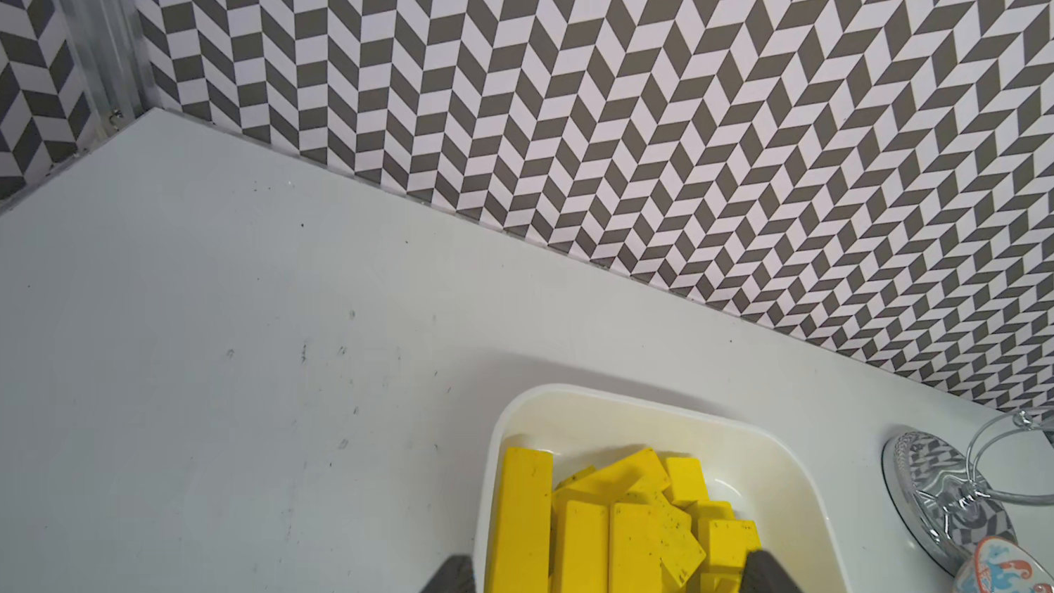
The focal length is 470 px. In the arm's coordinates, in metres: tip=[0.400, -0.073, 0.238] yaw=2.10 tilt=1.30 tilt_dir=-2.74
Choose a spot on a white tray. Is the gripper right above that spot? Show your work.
White tray: pixel (638, 405)
Going straight down, the gripper lands: below the picture
Gap right in the picture ≈ 0.111 m
Gap up in the picture ≈ 0.159 m
Picture right, in the arm's axes = (cos(yaw), sin(yaw)) = (cos(2.10), sin(2.10)) = (-0.505, 0.863)
Picture up, in the arm's axes = (-sin(yaw), cos(yaw)) = (-0.863, -0.505)
Move = gap right * picture right + gap up * picture up = 0.111 * (-0.505, 0.863) + 0.159 * (-0.863, -0.505) = (-0.193, 0.015) m
Target = tip + move = (0.400, -0.073) + (-0.193, 0.015) = (0.207, -0.058) m
Length of the move = sqrt((-0.193)^2 + 0.015^2) = 0.194 m
Lined up (within 0.02 m)? 0.194 >= 0.02, so no
